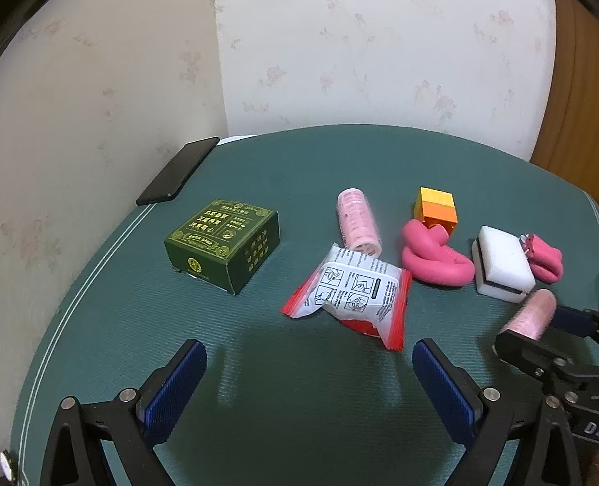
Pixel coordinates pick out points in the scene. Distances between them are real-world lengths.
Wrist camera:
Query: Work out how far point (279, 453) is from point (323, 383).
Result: 4.9 cm
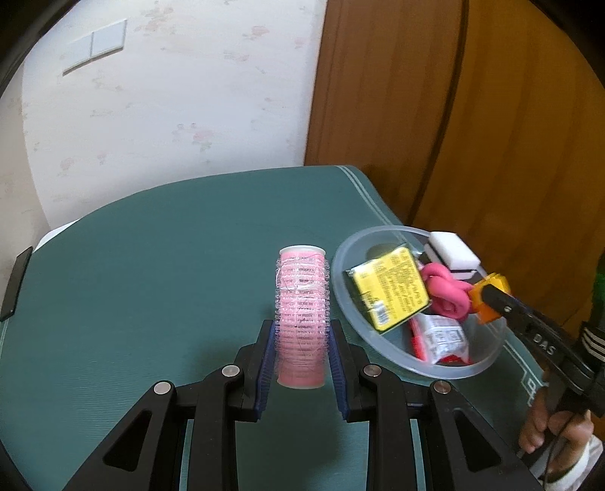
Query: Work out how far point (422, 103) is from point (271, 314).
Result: 39.8 cm
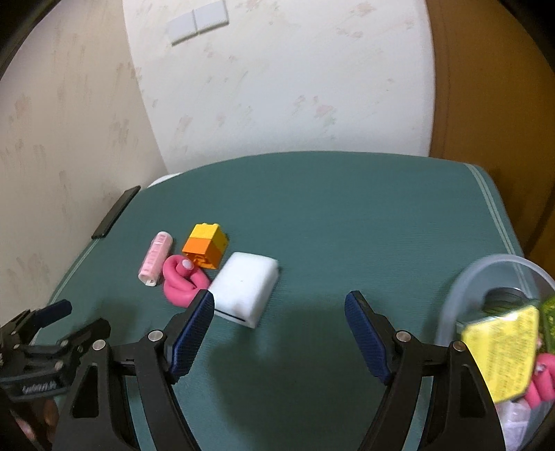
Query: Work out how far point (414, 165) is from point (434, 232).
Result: 11.8 cm
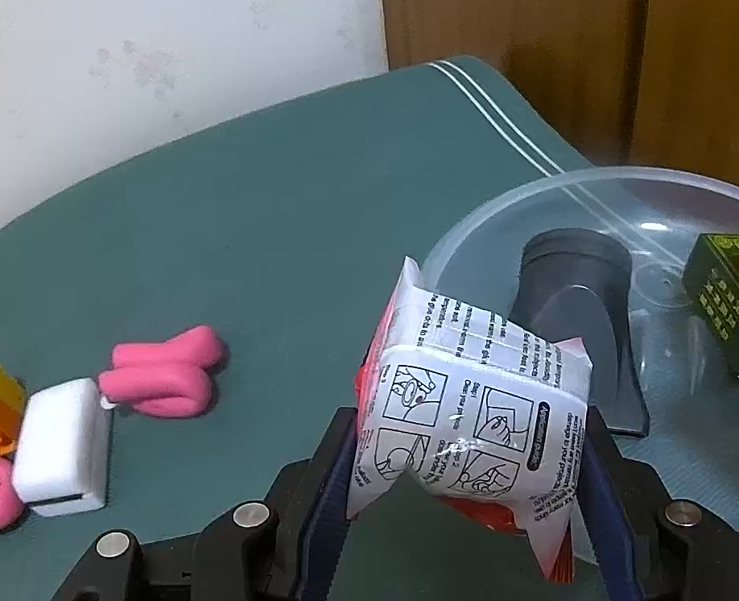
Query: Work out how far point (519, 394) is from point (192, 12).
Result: 59.2 cm
